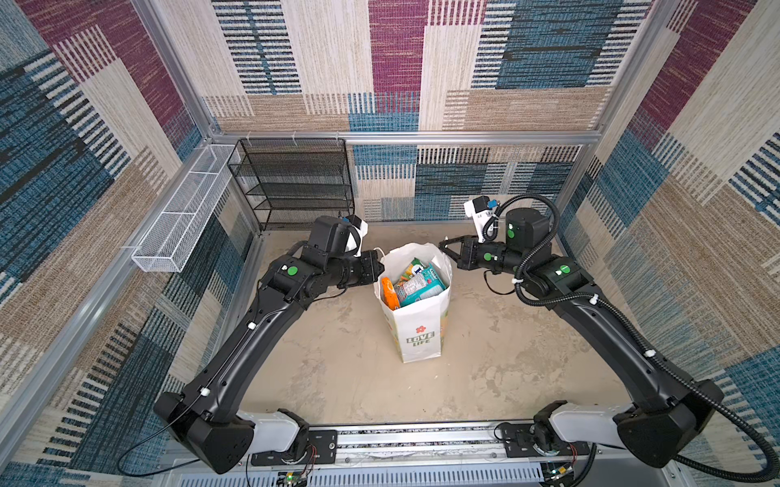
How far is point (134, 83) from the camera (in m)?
0.685
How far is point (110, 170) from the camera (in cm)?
62.0
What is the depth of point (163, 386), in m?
0.754
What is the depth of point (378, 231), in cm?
119.7
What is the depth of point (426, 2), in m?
0.716
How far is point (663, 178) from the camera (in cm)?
76.1
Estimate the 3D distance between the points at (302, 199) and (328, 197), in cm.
9.7
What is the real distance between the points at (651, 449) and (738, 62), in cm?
72.6
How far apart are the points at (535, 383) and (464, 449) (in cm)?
26.5
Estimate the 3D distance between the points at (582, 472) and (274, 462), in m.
0.717
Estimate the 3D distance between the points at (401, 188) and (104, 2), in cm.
85.6
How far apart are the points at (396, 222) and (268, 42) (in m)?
0.723
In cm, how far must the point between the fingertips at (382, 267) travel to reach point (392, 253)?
10.9
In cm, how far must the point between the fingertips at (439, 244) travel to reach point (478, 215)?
11.5
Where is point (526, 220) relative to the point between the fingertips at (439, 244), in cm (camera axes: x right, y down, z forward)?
12.0, -3.6, -17.9
